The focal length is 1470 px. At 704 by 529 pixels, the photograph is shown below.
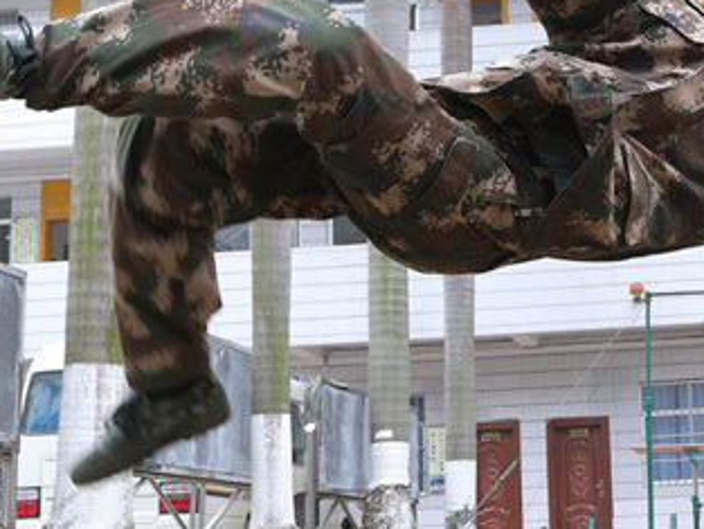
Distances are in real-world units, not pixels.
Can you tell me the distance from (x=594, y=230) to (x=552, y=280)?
21.0 m

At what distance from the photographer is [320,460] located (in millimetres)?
18369

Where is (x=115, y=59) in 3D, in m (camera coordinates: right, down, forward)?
(-0.53, -0.47, 3.40)

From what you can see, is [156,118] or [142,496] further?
[142,496]

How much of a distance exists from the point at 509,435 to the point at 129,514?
16916 mm

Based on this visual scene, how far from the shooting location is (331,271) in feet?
83.6

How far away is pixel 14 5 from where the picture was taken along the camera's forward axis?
2966cm

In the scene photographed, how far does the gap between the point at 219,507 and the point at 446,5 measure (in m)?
7.62

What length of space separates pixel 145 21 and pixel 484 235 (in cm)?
102

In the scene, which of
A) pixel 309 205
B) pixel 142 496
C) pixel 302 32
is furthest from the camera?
pixel 142 496

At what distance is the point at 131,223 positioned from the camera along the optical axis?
13.3 feet

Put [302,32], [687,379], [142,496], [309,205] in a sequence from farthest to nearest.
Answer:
1. [687,379]
2. [142,496]
3. [309,205]
4. [302,32]

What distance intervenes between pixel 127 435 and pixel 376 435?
42.5ft

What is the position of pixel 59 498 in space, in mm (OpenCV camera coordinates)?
(-1915, 1537, 10143)

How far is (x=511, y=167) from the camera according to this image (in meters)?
3.87

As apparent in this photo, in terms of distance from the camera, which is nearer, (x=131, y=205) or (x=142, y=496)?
(x=131, y=205)

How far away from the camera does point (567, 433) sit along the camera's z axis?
85.7 ft

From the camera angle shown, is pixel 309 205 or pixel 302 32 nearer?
pixel 302 32

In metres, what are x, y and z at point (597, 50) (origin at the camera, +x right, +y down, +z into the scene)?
(0.66, -0.58, 3.92)

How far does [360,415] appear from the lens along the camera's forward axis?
20911 millimetres

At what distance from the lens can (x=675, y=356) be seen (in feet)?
84.2

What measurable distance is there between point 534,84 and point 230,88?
2.76ft

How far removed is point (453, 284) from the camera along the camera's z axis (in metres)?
20.2
